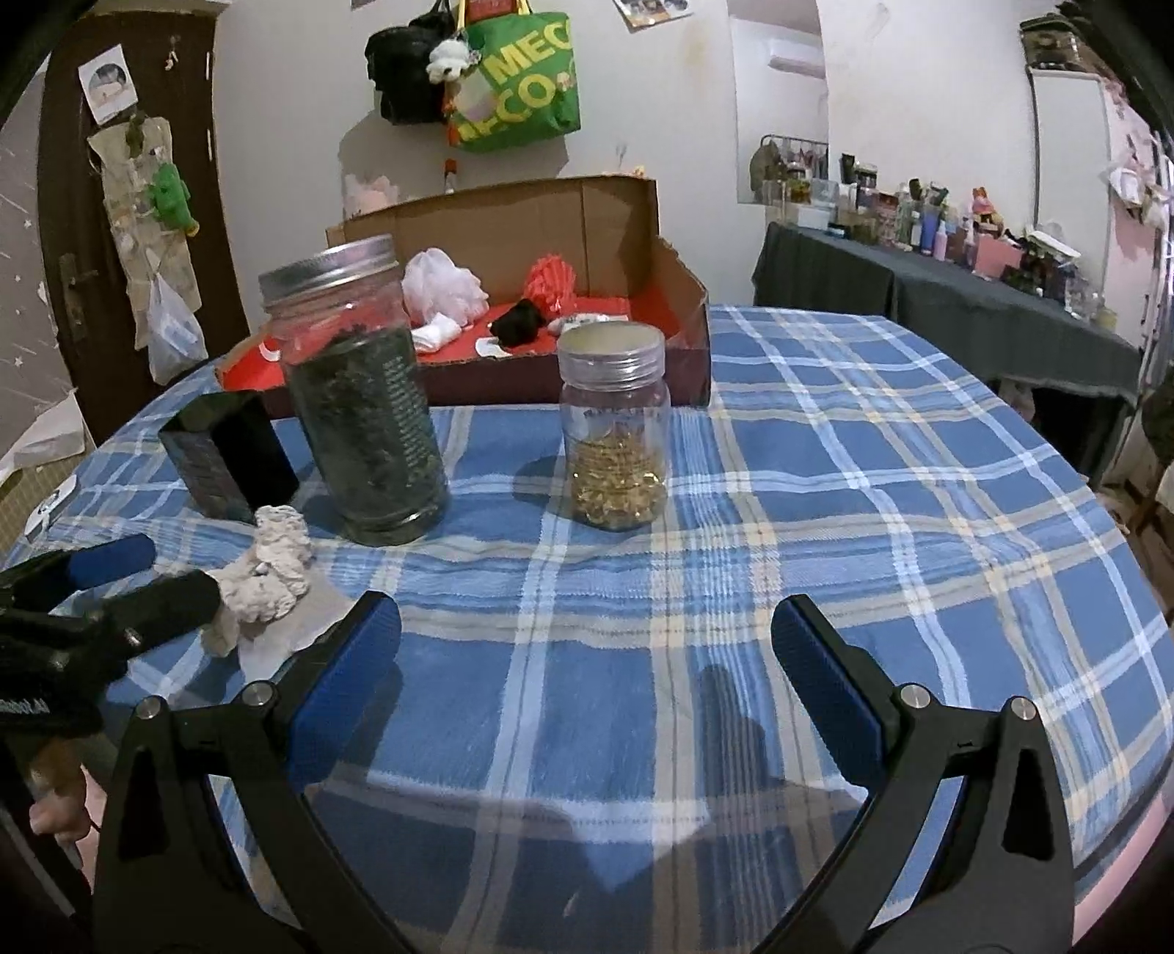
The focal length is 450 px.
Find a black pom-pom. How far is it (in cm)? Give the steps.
Location: (519, 326)
Opposite edges: (499, 342), (539, 310)
Apparent span = √((539 − 499)² + (342 − 310)²) = 51 px
Actual span ≈ 4.4 cm
Distance from the camera = focal length × actual span / apparent span = 450 × 4.4 / 51 = 38.8 cm
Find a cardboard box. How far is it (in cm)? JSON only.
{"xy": [601, 223], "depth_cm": 43.3}
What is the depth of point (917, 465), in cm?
20.7
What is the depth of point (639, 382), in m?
0.158
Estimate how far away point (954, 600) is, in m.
0.133
